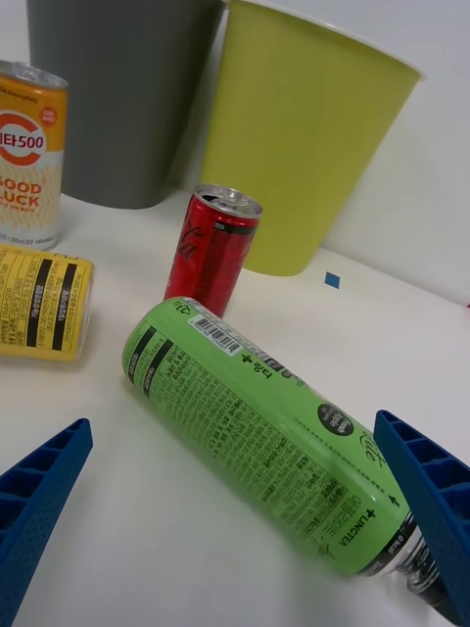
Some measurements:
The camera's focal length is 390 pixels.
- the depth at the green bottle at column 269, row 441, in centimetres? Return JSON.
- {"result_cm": 18.0}
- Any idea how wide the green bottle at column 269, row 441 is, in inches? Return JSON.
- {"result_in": 2.7}
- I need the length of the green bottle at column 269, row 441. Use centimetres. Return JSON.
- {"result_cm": 18.5}
